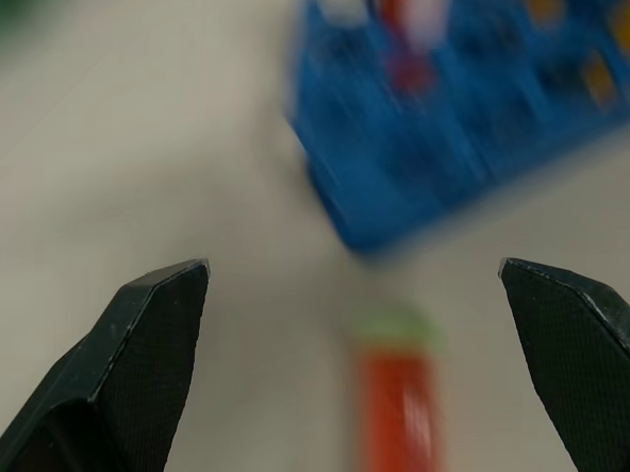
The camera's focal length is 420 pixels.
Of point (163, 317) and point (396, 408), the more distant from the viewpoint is point (396, 408).
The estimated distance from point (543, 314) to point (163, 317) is 74mm.
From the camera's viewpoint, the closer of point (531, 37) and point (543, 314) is point (543, 314).
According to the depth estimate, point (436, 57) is 184mm from the camera.
